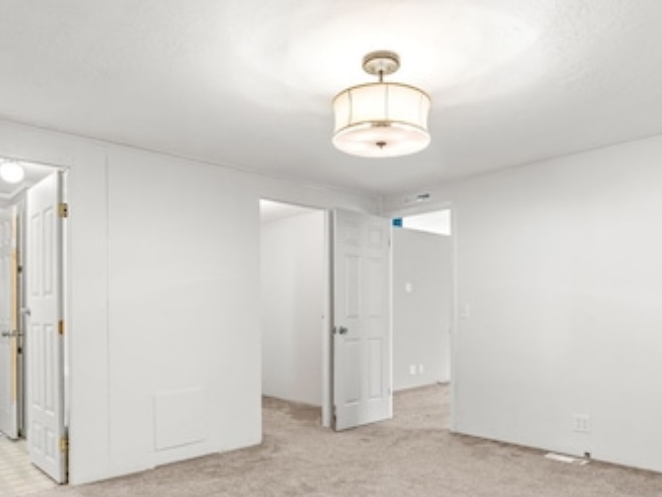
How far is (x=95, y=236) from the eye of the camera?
386 cm

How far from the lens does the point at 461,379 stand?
4.96 meters

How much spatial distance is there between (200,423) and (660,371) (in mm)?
3547

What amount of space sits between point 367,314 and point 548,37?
11.6 ft

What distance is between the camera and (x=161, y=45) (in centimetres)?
263

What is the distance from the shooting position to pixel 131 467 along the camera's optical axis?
3791 mm

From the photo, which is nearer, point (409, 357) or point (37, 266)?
point (37, 266)

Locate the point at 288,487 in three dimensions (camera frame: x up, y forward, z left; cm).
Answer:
(-163, 343, 28)

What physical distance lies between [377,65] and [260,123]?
119cm

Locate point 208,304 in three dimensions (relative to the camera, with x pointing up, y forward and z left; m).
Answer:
(-0.49, 4.41, 1.02)

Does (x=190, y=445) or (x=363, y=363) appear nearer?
(x=190, y=445)

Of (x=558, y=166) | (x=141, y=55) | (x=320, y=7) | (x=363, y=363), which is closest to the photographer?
(x=320, y=7)

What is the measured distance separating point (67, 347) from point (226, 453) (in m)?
1.54

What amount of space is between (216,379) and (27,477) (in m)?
1.53

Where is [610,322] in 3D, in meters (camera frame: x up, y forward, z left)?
(-0.60, 4.07, -2.18)

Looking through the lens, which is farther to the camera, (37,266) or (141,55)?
(37,266)

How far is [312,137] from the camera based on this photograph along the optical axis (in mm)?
3964

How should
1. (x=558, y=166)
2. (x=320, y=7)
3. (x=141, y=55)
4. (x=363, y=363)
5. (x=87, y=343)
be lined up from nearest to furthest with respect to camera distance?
(x=320, y=7) < (x=141, y=55) < (x=87, y=343) < (x=558, y=166) < (x=363, y=363)

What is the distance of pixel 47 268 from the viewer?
13.1 feet

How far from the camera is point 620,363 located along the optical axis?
398 cm

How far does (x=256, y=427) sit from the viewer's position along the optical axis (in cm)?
461

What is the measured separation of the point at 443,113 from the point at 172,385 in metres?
2.83

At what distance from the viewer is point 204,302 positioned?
439 cm
